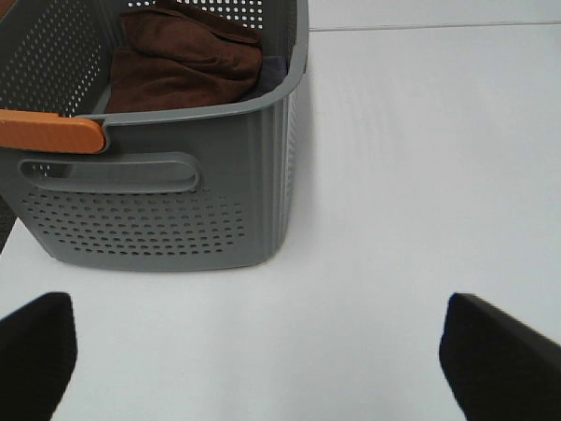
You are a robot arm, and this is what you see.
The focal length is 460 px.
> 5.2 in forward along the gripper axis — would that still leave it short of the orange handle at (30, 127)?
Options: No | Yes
Yes
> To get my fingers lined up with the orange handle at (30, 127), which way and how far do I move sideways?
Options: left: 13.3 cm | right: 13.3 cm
left: 13.3 cm
